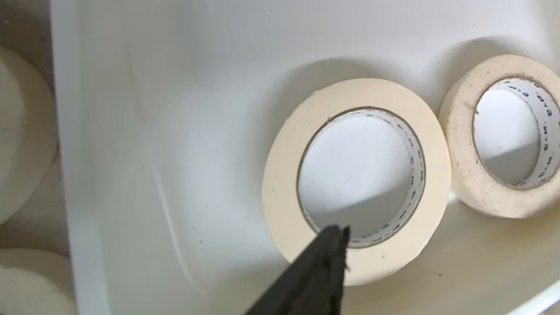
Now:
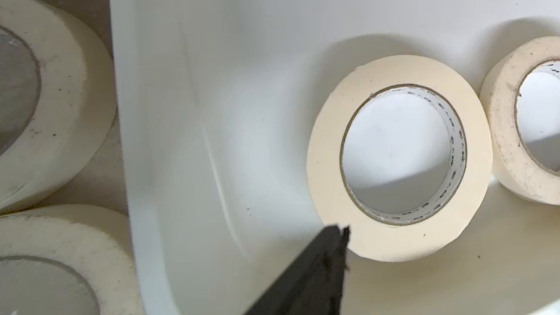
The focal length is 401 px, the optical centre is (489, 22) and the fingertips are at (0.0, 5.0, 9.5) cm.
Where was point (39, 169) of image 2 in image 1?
out of view
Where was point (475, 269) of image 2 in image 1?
[436, 287]
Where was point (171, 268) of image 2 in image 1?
[115, 300]
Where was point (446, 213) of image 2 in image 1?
[405, 233]
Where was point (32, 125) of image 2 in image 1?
out of view
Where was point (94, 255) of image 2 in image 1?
[31, 301]
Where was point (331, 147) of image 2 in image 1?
[288, 174]
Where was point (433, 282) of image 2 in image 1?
[394, 302]
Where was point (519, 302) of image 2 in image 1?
out of view
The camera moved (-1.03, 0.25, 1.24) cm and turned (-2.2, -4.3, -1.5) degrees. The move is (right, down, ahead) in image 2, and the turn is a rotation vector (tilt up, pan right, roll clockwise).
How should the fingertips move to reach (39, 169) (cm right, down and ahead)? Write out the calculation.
Match in image 1: out of view, so can't triangulate
Depth ≈ 19.6 cm
Right of the camera ≈ -22.1 cm
Down from the camera ≈ 6.8 cm
From the fingertips = (right, down, depth) - fingertips = (-22.1, 6.8, 19.6) - (0.0, 5.0, 9.5) = (-22.1, 1.8, 10.1) cm
Between the fingers? no
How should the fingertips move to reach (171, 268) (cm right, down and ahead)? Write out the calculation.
Match in image 1: (115, 300)
Lens distortion: small, but non-square pixels can throw off triangulation
Depth ≈ 16.4 cm
Right of the camera ≈ -13.1 cm
Down from the camera ≈ 9.5 cm
From the fingertips = (right, down, depth) - fingertips = (-13.1, 9.5, 16.4) - (0.0, 5.0, 9.5) = (-13.1, 4.5, 6.9) cm
Between the fingers? no
